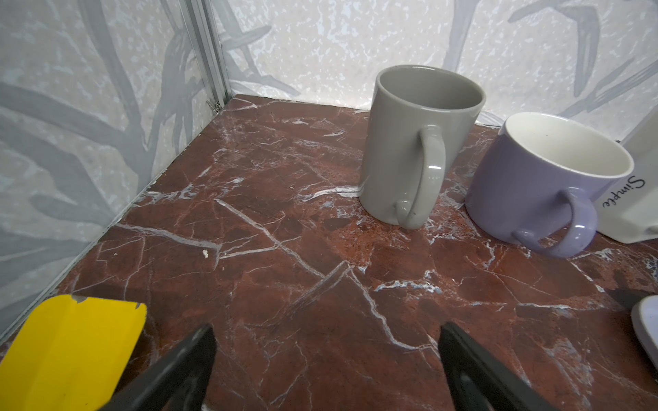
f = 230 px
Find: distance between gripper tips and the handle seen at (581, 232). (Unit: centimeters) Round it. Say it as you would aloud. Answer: eighteen centimetres
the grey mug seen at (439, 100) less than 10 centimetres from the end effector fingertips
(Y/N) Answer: N
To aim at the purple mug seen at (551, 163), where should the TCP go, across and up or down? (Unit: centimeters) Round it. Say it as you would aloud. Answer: right by sixteen centimetres; up by four centimetres
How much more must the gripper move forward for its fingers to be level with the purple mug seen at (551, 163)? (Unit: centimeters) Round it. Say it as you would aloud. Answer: nine centimetres
